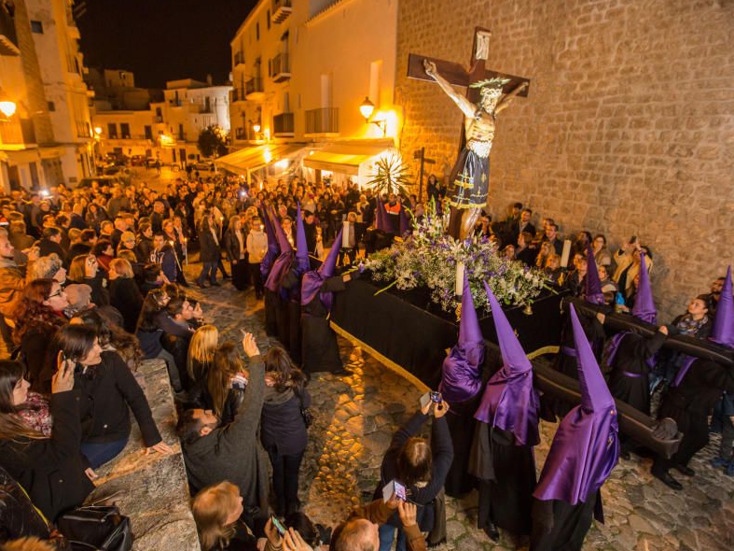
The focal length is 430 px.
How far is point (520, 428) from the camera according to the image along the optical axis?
3.32 metres

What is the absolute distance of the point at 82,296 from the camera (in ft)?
12.5

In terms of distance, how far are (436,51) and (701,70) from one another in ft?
24.3

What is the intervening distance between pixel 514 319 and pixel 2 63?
65.2 feet

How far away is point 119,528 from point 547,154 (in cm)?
985

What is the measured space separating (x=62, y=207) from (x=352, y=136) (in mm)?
10530

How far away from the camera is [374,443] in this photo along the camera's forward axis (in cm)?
465

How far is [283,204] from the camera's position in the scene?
11332 mm

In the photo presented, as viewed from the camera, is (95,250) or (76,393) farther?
(95,250)

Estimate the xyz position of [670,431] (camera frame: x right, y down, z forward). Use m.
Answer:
(2.00, 1.03, 2.95)

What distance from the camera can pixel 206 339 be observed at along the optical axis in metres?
3.54

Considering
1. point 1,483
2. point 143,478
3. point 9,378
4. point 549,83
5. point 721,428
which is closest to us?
point 1,483

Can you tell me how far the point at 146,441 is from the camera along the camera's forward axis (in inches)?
108

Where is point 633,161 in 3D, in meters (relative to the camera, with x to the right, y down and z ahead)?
(4.75, -2.05, 7.88)

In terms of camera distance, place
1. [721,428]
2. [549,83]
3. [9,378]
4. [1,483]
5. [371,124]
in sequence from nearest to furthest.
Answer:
[1,483] → [9,378] → [721,428] → [549,83] → [371,124]

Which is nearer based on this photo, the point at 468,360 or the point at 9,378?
the point at 9,378

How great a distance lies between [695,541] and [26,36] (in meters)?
28.0

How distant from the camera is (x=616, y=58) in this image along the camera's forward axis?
8024 millimetres

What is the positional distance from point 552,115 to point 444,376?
7.70 m

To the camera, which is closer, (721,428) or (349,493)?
(349,493)

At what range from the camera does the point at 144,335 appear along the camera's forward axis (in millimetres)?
4144

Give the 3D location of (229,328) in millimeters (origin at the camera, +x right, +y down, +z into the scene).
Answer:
(-2344, 891, 7160)

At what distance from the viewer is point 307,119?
19929 millimetres
